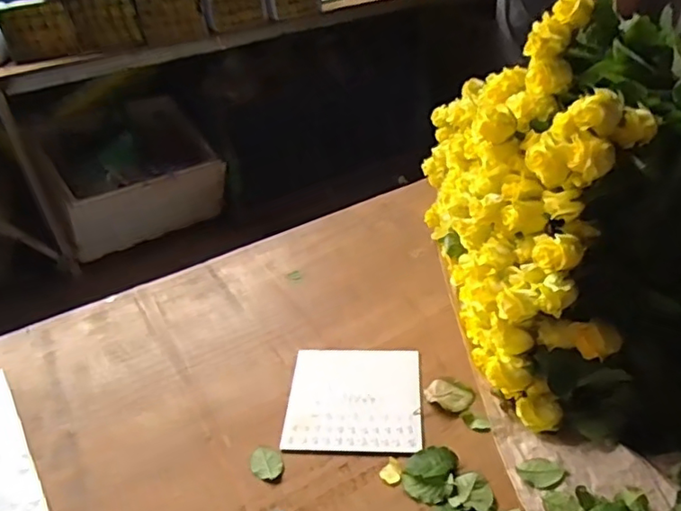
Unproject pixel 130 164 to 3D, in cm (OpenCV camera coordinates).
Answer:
(-73.2, -31.9, 207.0)

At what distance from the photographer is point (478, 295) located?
2.192ft

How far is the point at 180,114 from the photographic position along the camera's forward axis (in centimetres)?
212.6

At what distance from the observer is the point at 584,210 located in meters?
0.643

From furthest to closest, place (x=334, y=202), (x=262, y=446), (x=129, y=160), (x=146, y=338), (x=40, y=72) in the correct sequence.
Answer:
(x=334, y=202) > (x=129, y=160) > (x=40, y=72) > (x=146, y=338) > (x=262, y=446)

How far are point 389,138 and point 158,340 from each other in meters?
1.842

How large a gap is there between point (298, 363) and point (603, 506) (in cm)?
38.3

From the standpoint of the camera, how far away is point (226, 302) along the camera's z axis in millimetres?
888

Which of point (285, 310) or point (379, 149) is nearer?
point (285, 310)

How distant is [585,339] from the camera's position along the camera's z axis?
0.623 meters

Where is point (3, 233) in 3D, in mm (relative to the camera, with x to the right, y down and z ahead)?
(-1029, -67, 1809)

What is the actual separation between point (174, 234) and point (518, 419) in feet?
5.856

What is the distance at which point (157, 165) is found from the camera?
212.2cm

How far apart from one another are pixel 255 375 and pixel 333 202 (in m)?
1.707

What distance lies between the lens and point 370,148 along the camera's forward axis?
8.095ft

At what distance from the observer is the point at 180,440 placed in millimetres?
678

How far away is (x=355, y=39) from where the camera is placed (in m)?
2.307

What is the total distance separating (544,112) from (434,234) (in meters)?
0.302

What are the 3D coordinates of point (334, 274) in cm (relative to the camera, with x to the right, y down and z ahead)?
(-1.0, 3.1, 94.0)

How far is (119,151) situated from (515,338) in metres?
1.750

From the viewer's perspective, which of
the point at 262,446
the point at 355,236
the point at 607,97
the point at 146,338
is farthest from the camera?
the point at 355,236

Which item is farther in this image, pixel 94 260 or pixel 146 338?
pixel 94 260

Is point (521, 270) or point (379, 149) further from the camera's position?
point (379, 149)
